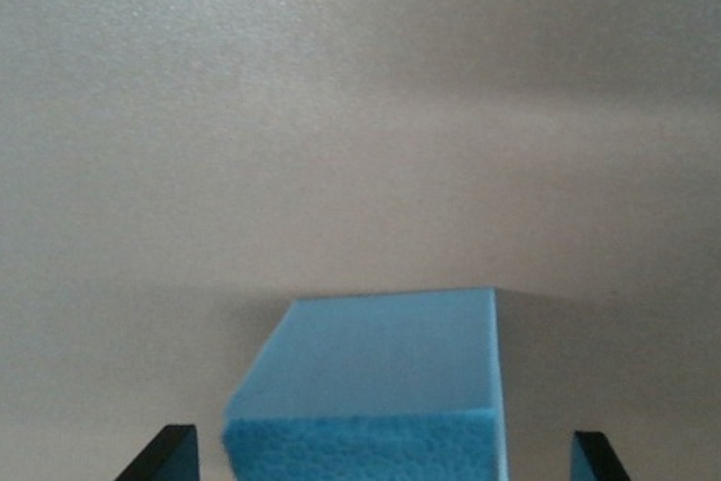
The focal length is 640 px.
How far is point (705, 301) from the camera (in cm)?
17.1
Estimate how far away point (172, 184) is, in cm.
17.3
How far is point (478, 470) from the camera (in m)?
0.123
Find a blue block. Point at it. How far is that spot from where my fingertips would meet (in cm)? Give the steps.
Where the fingertips would meet: pixel (385, 467), depth ≈ 16.4 cm
Blue block: pixel (363, 432), depth ≈ 12.3 cm
Forward = object depth − fingertip depth = 12.3 − 16.4 = -4.1 cm
Right of the fingertips ≈ -0.2 cm
Down from the fingertips ≈ -2.2 cm
Distance = √(forward² + right² + down²) = √((-4.1)² + (-0.2)² + (-2.2)²) = 4.7 cm
